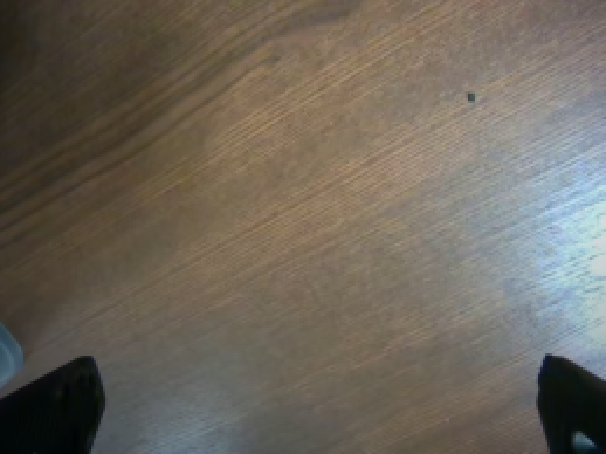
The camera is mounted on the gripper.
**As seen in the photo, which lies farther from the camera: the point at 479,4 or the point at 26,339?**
That would be the point at 26,339.

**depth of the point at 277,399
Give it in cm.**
About 28.6cm.

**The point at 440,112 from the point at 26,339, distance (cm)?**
Best guess: 30.2cm.

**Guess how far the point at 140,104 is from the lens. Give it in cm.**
Around 24.8cm.

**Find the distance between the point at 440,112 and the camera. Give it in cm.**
The camera is 23.0cm from the point at 440,112.

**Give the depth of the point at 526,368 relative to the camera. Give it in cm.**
The depth is 26.1cm.

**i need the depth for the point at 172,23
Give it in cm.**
Its depth is about 23.5cm.

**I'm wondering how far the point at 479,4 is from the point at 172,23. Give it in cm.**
roughly 16.0cm

